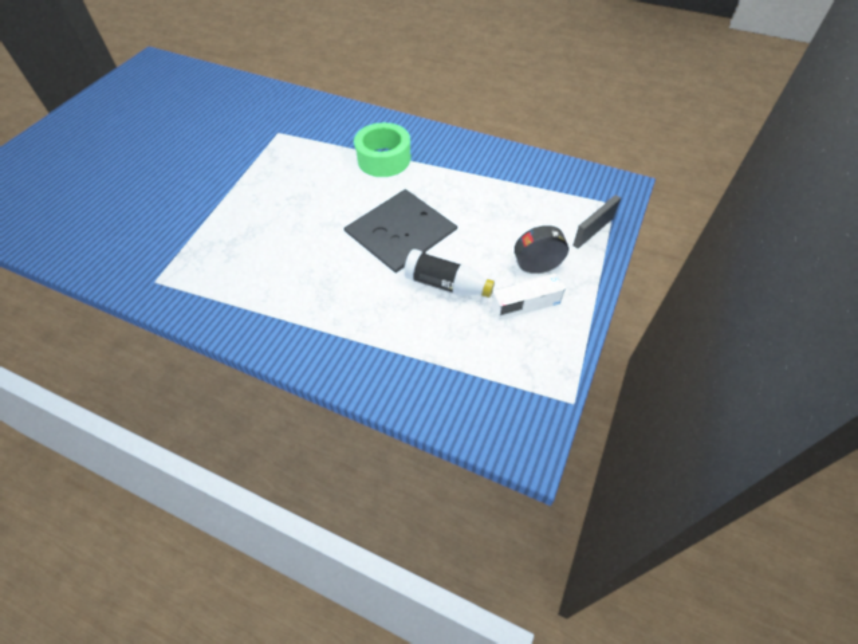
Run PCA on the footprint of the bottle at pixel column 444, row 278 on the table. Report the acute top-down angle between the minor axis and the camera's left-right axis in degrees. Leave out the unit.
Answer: 67
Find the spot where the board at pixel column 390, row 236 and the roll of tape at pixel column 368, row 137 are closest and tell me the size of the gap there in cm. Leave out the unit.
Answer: 5.2
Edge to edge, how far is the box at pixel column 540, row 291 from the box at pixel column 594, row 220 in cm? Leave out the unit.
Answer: 10.2
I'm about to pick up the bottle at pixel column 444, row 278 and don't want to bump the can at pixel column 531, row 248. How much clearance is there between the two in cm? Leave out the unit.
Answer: 5.0
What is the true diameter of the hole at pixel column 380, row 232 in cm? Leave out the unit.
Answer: 2.7
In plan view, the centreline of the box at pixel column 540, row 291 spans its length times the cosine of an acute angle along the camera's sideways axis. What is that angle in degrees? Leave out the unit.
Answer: 18
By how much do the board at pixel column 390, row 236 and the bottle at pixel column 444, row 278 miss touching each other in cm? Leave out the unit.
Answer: 0.9
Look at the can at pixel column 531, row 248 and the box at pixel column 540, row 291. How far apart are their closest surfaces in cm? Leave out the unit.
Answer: 3.2
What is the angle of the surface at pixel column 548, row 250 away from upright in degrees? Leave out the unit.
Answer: 0
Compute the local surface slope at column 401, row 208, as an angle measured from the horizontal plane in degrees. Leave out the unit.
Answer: 0
